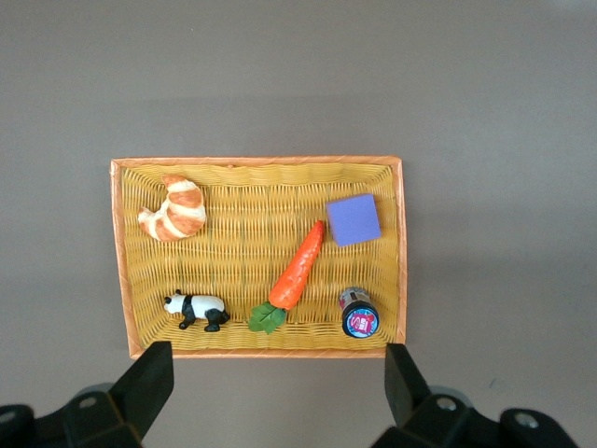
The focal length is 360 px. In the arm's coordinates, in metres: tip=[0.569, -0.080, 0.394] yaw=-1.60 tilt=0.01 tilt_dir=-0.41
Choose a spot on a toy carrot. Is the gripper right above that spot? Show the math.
Toy carrot: pixel (268, 316)
Where the gripper would land: (294, 248)
Gap right in the picture ≈ -0.040 m
Gap up in the picture ≈ -0.095 m
Picture right, in the arm's axes = (cos(yaw), sin(yaw)) = (cos(-1.60), sin(-1.60)) = (-0.029, -1.000)
Picture up, in the arm's axes = (-sin(yaw), cos(yaw)) = (1.000, -0.029)
Move = gap right * picture right + gap up * picture up = -0.040 * (-0.029, -1.000) + (-0.095) * (1.000, -0.029) = (-0.094, 0.043) m
Target = tip + move = (0.569, -0.080) + (-0.094, 0.043) = (0.475, -0.037) m
Length of the move = sqrt((-0.094)^2 + 0.043^2) = 0.103 m
Lined up (within 0.02 m)? 0.103 >= 0.02, so no
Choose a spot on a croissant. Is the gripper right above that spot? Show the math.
Croissant: pixel (179, 218)
Where the gripper would land: (294, 248)
Gap right in the picture ≈ -0.157 m
Gap up in the picture ≈ 0.052 m
Picture right, in the arm's axes = (cos(yaw), sin(yaw)) = (cos(-1.60), sin(-1.60)) = (-0.029, -1.000)
Picture up, in the arm's axes = (-sin(yaw), cos(yaw)) = (1.000, -0.029)
Move = gap right * picture right + gap up * picture up = -0.157 * (-0.029, -1.000) + 0.052 * (1.000, -0.029) = (0.057, 0.155) m
Target = tip + move = (0.569, -0.080) + (0.057, 0.155) = (0.626, 0.075) m
Length of the move = sqrt(0.057^2 + 0.155^2) = 0.165 m
Lined up (within 0.02 m)? 0.165 >= 0.02, so no
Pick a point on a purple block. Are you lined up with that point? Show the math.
Purple block: pixel (353, 219)
Where the gripper would land: (294, 248)
Gap right in the picture ≈ 0.081 m
Gap up in the picture ≈ 0.046 m
Picture right, in the arm's axes = (cos(yaw), sin(yaw)) = (cos(-1.60), sin(-1.60)) = (-0.029, -1.000)
Picture up, in the arm's axes = (-sin(yaw), cos(yaw)) = (1.000, -0.029)
Move = gap right * picture right + gap up * picture up = 0.081 * (-0.029, -1.000) + 0.046 * (1.000, -0.029) = (0.044, -0.082) m
Target = tip + move = (0.569, -0.080) + (0.044, -0.082) = (0.613, -0.162) m
Length of the move = sqrt(0.044^2 + (-0.082)^2) = 0.093 m
Lined up (within 0.02 m)? 0.093 >= 0.02, so no
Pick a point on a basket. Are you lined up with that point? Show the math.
Basket: pixel (264, 203)
Where the gripper would land: (294, 248)
Gap right in the picture ≈ -0.044 m
Gap up in the picture ≈ 0.072 m
Picture right, in the arm's axes = (cos(yaw), sin(yaw)) = (cos(-1.60), sin(-1.60)) = (-0.029, -1.000)
Picture up, in the arm's axes = (-sin(yaw), cos(yaw)) = (1.000, -0.029)
Move = gap right * picture right + gap up * picture up = -0.044 * (-0.029, -1.000) + 0.072 * (1.000, -0.029) = (0.073, 0.042) m
Target = tip + move = (0.569, -0.080) + (0.073, 0.042) = (0.642, -0.038) m
Length of the move = sqrt(0.073^2 + 0.042^2) = 0.084 m
Lined up (within 0.02 m)? 0.084 >= 0.02, so no
